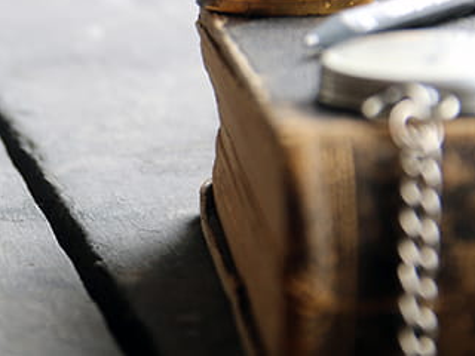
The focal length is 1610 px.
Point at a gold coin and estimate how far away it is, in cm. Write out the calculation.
Position in the image: (278, 3)
Edge pixels: (198, 2), (373, 0)
Size in the image = √((373 - 198)² + (2 - 0)²) = 175 px
True size ≈ 3.2 cm
Distance from the camera = focal length × true size / size in the image = 1610 × 3.2 / 175 = 29.4 cm
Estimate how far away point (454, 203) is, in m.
0.253
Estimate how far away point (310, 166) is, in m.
0.249
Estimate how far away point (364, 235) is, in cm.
25.2
